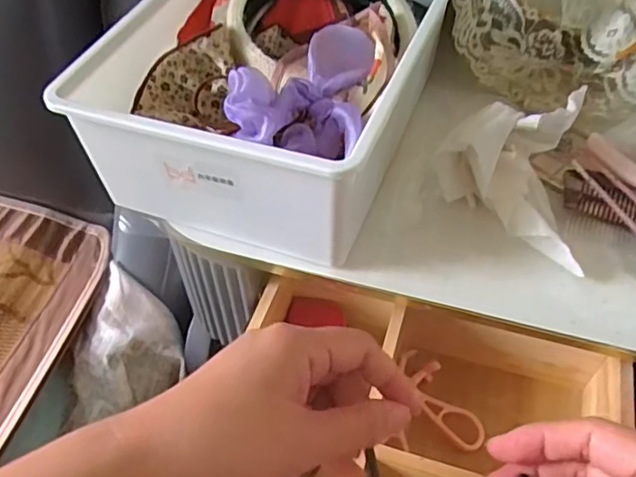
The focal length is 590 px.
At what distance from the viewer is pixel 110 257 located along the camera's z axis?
23.92 inches

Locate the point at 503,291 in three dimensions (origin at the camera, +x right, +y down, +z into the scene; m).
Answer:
(0.124, 0.035, 0.392)

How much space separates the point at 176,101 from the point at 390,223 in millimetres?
176

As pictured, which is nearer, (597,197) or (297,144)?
(297,144)

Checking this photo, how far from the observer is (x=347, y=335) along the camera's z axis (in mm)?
275

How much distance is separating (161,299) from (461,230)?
0.33 meters

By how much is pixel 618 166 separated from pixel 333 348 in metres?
0.29

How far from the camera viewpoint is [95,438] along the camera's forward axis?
21.8 cm

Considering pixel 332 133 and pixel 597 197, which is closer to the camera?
pixel 332 133

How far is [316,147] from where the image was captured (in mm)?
366

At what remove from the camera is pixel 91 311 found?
1.898ft

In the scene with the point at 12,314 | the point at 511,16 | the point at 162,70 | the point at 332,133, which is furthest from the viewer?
the point at 12,314

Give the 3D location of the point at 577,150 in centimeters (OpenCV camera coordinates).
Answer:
(20.2, -6.8, 45.6)

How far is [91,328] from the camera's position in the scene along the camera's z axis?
572 millimetres

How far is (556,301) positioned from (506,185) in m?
0.08

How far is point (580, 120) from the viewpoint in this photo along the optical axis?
0.48 meters

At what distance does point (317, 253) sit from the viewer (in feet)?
1.27

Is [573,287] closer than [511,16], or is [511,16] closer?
[573,287]

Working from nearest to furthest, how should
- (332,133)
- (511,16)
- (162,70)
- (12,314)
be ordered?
(332,133), (162,70), (511,16), (12,314)

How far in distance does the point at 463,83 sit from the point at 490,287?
0.22 meters

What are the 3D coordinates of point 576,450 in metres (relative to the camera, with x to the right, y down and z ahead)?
(0.109, 0.089, 0.248)

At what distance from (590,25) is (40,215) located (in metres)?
0.58

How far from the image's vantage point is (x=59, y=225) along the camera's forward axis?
2.133 feet
